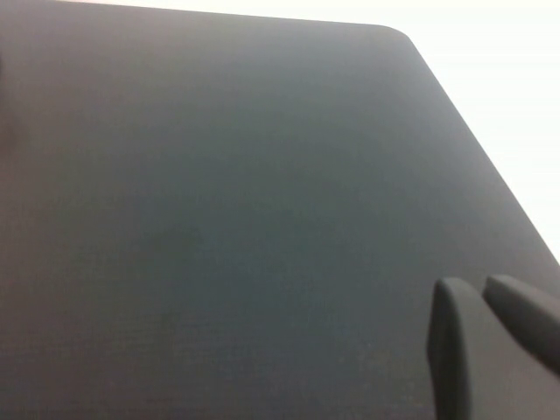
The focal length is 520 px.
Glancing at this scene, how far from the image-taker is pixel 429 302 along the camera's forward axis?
328 millimetres

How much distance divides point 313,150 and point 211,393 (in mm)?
226

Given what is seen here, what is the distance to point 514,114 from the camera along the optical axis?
54.1 cm

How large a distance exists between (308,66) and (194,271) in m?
0.30

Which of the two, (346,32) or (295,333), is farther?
(346,32)

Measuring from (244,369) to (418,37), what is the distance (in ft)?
1.66

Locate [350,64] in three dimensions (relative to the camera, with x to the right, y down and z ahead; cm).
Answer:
(8.2, -15.9, 55.4)

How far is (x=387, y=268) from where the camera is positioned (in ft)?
1.12

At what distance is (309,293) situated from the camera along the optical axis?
1.028ft

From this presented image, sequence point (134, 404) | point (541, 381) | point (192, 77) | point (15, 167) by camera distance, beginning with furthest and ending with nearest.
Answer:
point (192, 77) > point (15, 167) > point (134, 404) > point (541, 381)

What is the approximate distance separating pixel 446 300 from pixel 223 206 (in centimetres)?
26.0

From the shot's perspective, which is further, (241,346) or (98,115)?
(98,115)

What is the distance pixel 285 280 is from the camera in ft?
1.04

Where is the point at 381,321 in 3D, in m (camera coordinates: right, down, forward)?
(0.064, 0.062, 0.309)

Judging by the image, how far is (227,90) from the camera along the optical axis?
1.533 ft

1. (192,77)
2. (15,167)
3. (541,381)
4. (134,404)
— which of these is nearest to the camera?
(541,381)

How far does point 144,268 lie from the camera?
303 mm

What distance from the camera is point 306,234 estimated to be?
35.0 cm

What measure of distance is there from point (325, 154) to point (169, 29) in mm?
230

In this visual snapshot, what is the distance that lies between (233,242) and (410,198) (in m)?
0.15

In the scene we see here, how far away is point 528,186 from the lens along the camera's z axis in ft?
1.68

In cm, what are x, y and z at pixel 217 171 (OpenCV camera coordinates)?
(-4.0, -3.3, 38.1)
